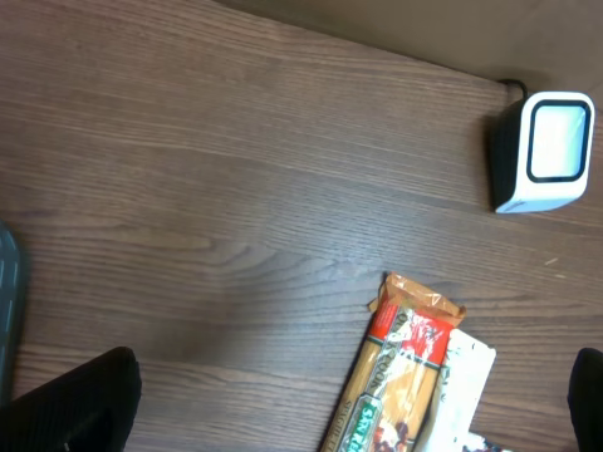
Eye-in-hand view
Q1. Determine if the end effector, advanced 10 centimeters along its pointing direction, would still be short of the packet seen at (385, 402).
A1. Yes.

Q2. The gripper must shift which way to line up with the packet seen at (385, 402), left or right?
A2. right

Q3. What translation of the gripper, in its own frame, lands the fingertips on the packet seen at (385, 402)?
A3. 3.6 centimeters right, 25.9 centimeters down, 21.4 centimeters forward.

